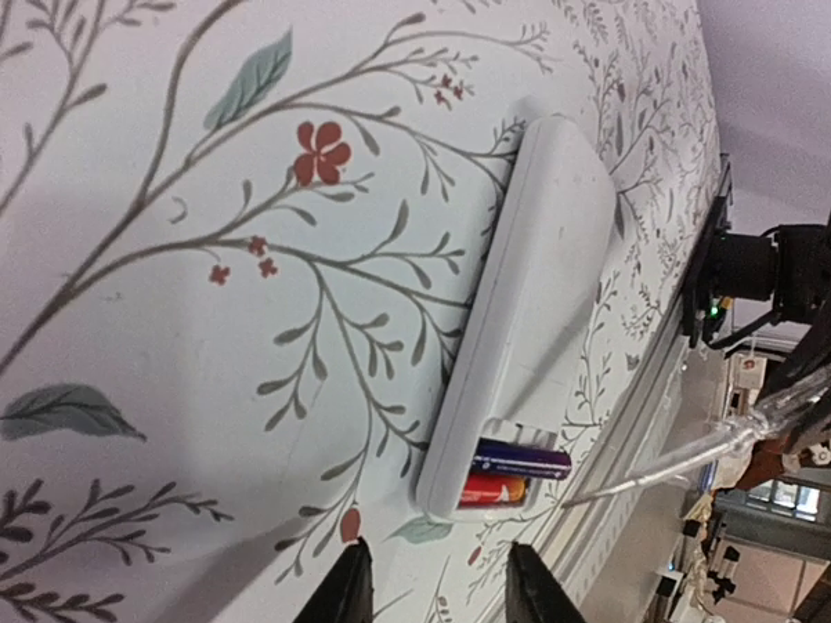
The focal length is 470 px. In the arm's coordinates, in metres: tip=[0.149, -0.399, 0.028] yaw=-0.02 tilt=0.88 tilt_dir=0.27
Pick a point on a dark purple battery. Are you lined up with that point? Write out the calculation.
Dark purple battery: pixel (495, 456)
Where the gripper would land if lowered vertically: (348, 509)
Error right in the picture: about 0.041 m
Error up in the picture: about 0.006 m
Picture right, in the arm's axes = (cos(yaw), sin(yaw)) = (cos(-0.02), sin(-0.02)) = (1.000, -0.020)
Picture up, in the arm's axes = (-sin(yaw), cos(yaw)) = (0.020, 1.000)
Move = error right * picture right + error up * picture up = 0.041 * (1.000, -0.020) + 0.006 * (0.020, 1.000) = (0.041, 0.005) m
Target = tip + move = (0.149, -0.399) + (0.041, 0.005) = (0.190, -0.394) m
Distance to move = sqrt(0.041^2 + 0.005^2) = 0.041 m
Lined up (within 0.02 m)? 0.041 >= 0.02, so no
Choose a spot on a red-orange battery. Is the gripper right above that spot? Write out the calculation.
Red-orange battery: pixel (484, 489)
Where the gripper would land if lowered vertically: (348, 509)
Error right in the picture: about 0.040 m
Error up in the picture: about -0.006 m (measured parallel to the ground, though from here the point appears above the landing spot)
Picture right, in the arm's axes = (cos(yaw), sin(yaw)) = (cos(-0.02), sin(-0.02)) = (1.000, -0.020)
Picture up, in the arm's axes = (-sin(yaw), cos(yaw)) = (0.020, 1.000)
Move = error right * picture right + error up * picture up = 0.040 * (1.000, -0.020) + (-0.006) * (0.020, 1.000) = (0.040, -0.007) m
Target = tip + move = (0.149, -0.399) + (0.040, -0.007) = (0.189, -0.406) m
Distance to move = sqrt(0.040^2 + (-0.007)^2) = 0.041 m
Lined up (within 0.02 m)? 0.041 >= 0.02, so no
